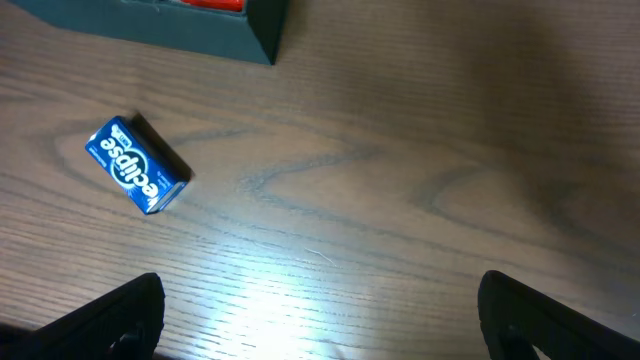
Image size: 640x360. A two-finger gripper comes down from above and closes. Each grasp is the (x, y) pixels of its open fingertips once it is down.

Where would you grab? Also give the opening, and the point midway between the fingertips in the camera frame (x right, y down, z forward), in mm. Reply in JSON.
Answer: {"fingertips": [[119, 189], [168, 141]], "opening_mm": 58, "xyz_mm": [-145, -11, 270]}

